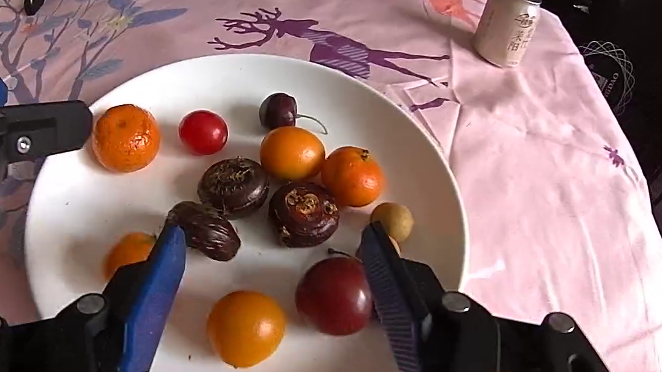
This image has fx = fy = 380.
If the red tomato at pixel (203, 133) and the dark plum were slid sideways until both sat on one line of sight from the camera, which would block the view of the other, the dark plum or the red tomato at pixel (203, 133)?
the dark plum
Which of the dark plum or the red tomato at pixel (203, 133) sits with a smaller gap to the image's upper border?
the red tomato
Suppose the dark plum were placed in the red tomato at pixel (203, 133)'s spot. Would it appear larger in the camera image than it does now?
no
